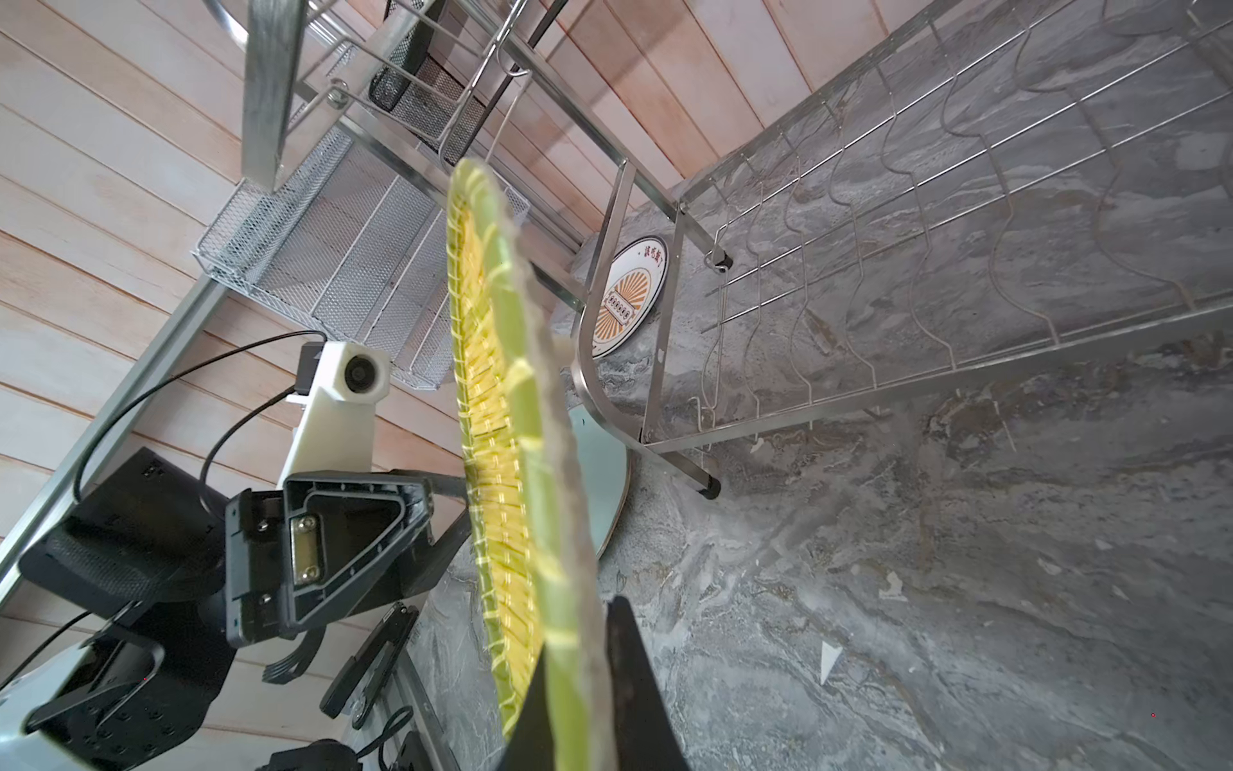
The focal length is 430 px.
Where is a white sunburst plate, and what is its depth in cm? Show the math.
Pixel: (636, 279)
Endpoints: (617, 347), (647, 236)
Span in the image = sqrt((647 - 617)^2 + (347 - 236)^2) = 115 px
Real span ≈ 15.8 cm
Depth = focal length * real span / span in the image = 430 * 15.8 / 115 = 59.1 cm
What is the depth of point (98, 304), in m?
0.528
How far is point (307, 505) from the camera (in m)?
0.202
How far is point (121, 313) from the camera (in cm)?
53.9
